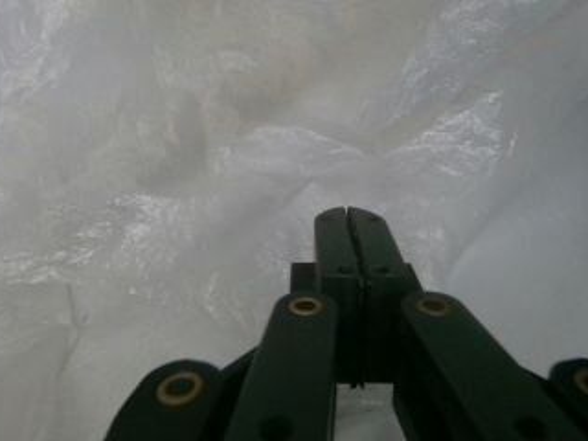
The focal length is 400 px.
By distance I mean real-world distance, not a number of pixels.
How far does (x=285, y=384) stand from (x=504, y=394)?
0.097 feet

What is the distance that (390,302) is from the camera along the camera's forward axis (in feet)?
0.26

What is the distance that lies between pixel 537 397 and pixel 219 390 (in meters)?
0.04

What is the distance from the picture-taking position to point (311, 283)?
3.53 inches

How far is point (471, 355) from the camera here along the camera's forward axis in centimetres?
6.0

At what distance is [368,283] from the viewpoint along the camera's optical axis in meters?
0.08

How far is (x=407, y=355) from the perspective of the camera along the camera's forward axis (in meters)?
0.07

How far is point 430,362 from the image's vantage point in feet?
0.20

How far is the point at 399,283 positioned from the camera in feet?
0.26

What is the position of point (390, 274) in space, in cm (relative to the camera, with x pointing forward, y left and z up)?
(8.0, -2.0, -1.1)

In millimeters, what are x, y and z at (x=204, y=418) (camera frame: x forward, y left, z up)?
(55, 12, -27)

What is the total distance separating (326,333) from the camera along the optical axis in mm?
67

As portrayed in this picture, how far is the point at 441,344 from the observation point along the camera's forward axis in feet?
0.21

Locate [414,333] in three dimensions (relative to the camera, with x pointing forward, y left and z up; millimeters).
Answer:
(66, -20, -19)

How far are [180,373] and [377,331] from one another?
0.04 meters

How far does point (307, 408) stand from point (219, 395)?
1.5 cm
